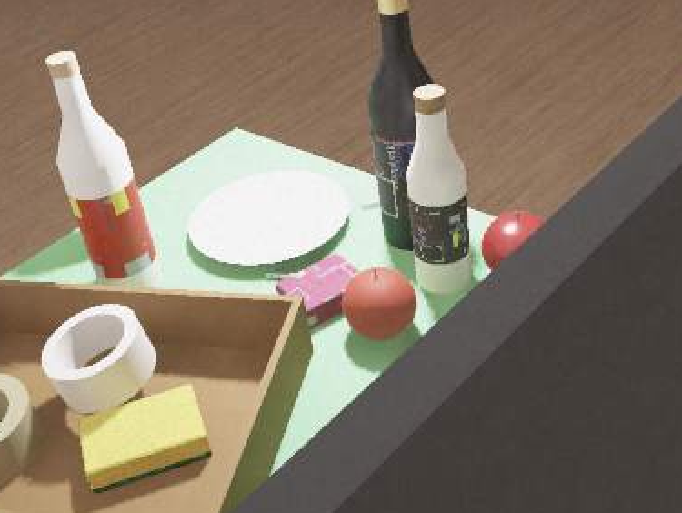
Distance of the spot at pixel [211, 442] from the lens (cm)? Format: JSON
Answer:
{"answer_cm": 90.4}
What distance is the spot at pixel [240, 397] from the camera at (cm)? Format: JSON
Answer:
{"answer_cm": 94.8}
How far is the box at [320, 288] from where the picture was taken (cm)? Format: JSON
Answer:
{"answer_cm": 103.3}
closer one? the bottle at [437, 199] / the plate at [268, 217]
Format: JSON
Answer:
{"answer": "bottle"}
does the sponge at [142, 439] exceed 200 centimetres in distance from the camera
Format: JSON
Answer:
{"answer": false}
